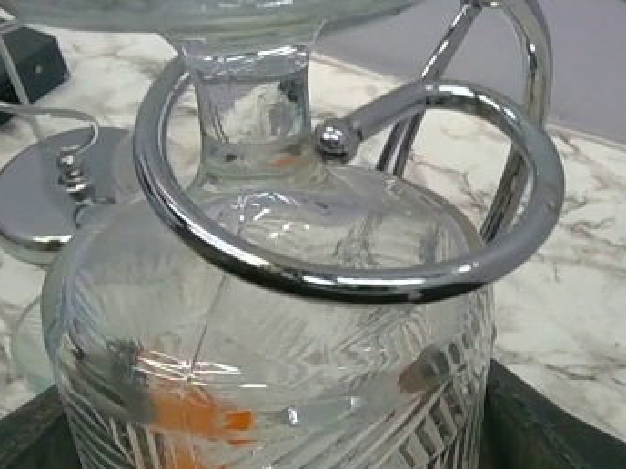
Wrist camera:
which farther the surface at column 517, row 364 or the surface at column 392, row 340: The surface at column 517, row 364
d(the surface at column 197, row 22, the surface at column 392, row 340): 1.8 inches
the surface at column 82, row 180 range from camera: 22.2 inches
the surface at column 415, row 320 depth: 3.9 inches
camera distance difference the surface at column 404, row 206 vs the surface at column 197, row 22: 1.1 inches
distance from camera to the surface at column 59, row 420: 4.3 inches
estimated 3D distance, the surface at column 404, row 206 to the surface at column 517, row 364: 14.6 inches
